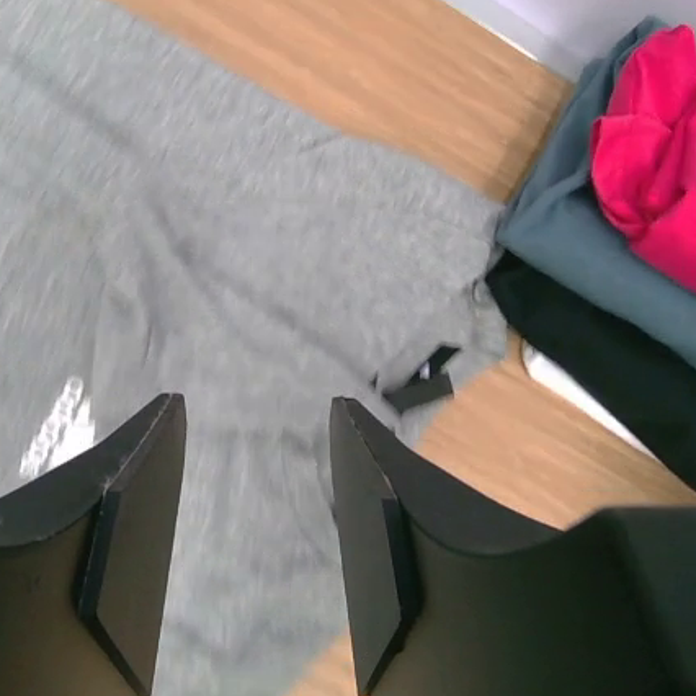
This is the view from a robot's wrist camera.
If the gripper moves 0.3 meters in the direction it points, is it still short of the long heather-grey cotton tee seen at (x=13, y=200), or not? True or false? False.
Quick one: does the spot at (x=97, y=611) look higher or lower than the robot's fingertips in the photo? Lower.
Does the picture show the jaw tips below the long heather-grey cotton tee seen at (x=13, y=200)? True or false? True.
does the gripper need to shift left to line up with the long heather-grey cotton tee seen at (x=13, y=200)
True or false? True.
